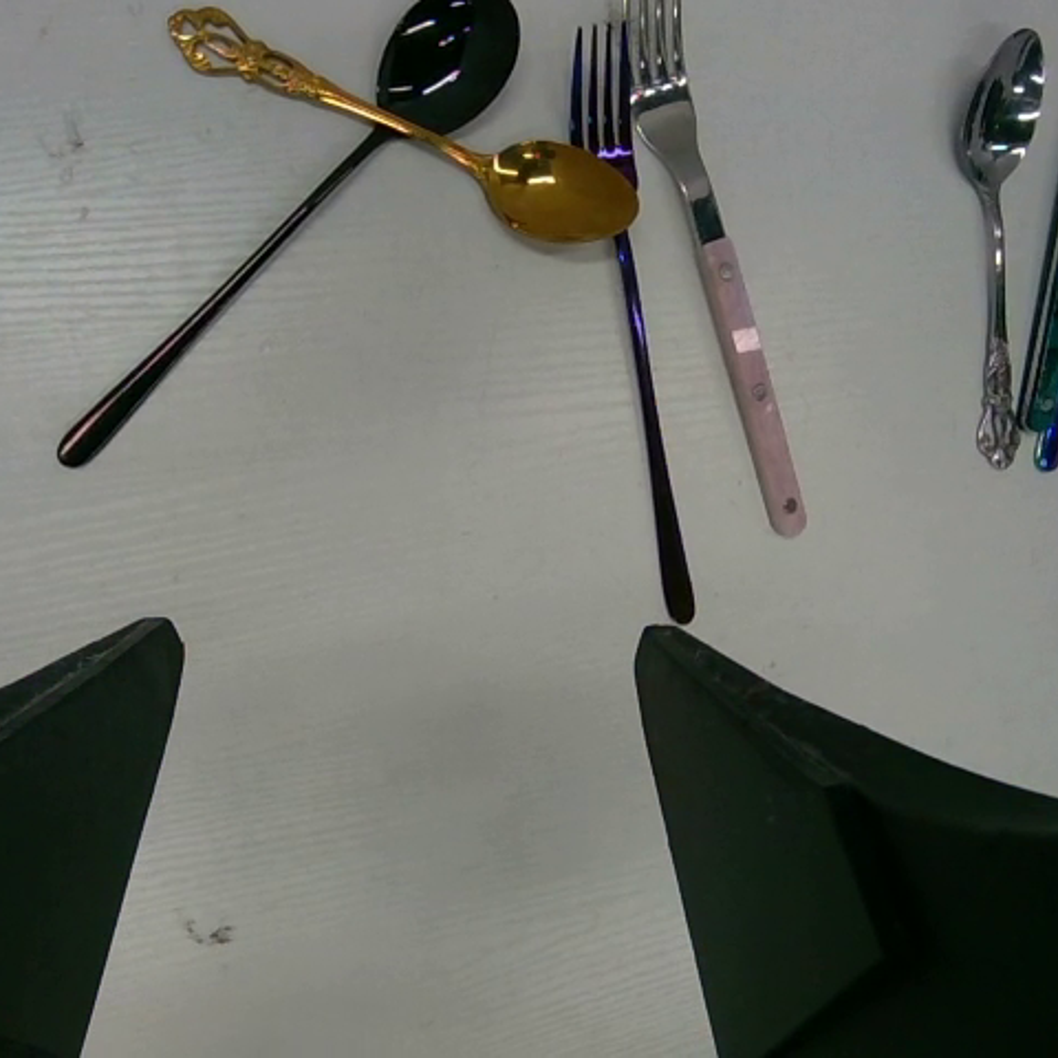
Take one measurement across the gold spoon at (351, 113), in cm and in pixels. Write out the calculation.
Real size ≈ 15.8 cm
Opposite edges: (180, 48), (630, 221)
Size in the image = √((630 − 180)² + (221 − 48)²) = 482 px
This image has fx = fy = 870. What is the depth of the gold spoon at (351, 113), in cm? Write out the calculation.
Distance from the camera = focal length × real size ÷ size in the image = 870 × 15.8 ÷ 482 = 28.5 cm
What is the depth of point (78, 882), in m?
0.11
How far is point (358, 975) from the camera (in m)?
0.32
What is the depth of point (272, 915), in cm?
30.9
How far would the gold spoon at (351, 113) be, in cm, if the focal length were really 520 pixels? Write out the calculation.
Distance from the camera = focal length × real size ÷ size in the image = 520 × 15.8 ÷ 482 = 17.0 cm
